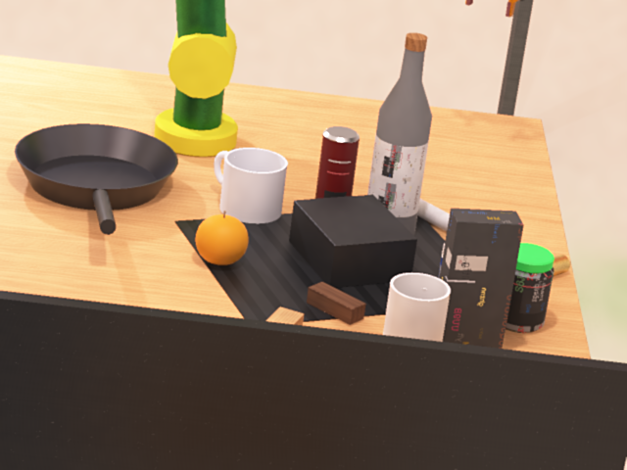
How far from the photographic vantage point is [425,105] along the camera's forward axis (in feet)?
8.580

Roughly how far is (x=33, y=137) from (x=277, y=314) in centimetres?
59.4

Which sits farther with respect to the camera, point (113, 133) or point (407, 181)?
point (113, 133)

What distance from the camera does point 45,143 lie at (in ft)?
9.191

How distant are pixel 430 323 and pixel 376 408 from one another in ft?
0.587

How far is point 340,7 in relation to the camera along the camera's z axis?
6140 mm

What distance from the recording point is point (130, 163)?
2.828 m

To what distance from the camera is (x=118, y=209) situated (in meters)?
2.680

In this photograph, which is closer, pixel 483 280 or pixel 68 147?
pixel 483 280

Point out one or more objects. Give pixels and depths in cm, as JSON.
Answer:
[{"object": "box", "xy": [480, 274], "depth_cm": 236.3}, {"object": "mug", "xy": [252, 184], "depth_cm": 266.0}]

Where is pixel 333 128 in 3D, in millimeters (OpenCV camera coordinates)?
(29, -154, 2692)

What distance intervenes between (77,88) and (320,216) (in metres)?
0.687

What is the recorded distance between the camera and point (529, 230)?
277.9 cm

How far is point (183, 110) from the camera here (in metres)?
2.885

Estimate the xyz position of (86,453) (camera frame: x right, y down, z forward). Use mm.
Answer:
(-268, 259, 2201)

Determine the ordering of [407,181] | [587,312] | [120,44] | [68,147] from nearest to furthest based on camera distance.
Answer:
[407,181] < [68,147] < [587,312] < [120,44]

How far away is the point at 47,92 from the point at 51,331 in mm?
998

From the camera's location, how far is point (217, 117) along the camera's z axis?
290.1 centimetres
